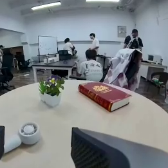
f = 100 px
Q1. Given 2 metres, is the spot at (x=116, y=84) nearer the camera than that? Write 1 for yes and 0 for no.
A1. 1

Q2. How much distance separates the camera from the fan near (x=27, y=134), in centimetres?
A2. 24.0 centimetres

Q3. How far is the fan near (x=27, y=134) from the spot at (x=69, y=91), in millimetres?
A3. 454 millimetres

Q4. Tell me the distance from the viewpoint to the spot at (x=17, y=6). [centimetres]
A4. 299.0 centimetres

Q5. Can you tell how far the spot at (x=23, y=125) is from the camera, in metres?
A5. 0.260 metres

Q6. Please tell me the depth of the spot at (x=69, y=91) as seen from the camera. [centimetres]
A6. 67.8 centimetres

